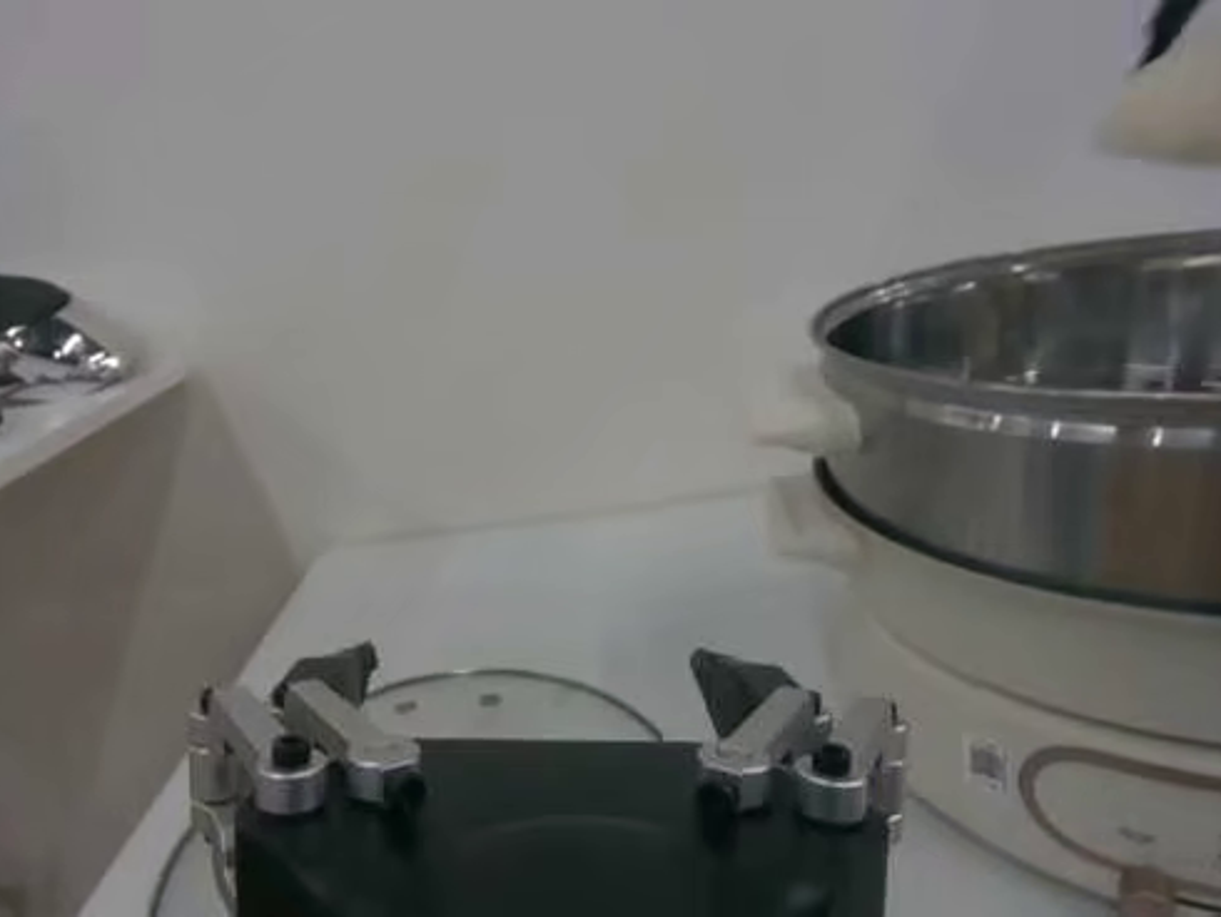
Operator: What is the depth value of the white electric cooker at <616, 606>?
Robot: Around 61.7 cm
